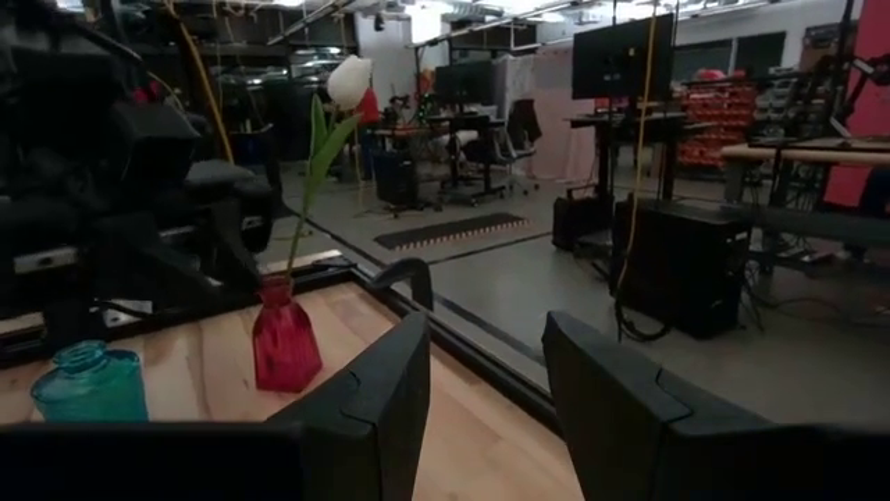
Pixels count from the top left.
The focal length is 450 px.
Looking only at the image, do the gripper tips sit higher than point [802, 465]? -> Yes.
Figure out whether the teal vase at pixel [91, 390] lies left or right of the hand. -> It's left for the teal vase at pixel [91, 390].
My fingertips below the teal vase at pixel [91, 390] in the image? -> No.
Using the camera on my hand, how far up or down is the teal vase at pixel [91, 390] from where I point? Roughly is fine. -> It's 166 mm down.
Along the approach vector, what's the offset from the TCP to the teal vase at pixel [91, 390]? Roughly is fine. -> 190 mm in the pointing direction.
